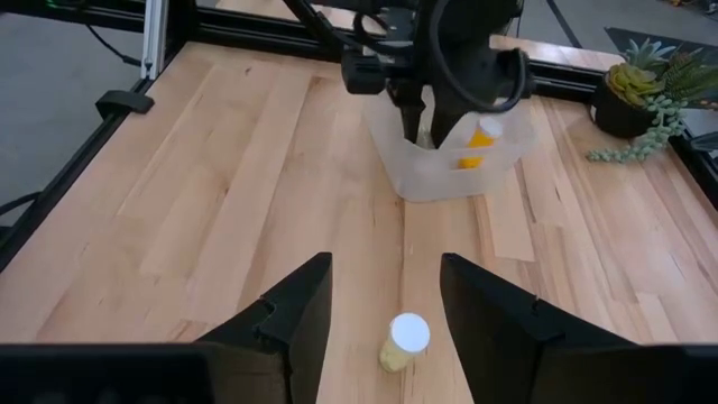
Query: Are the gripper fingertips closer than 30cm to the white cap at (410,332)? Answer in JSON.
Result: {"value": true}
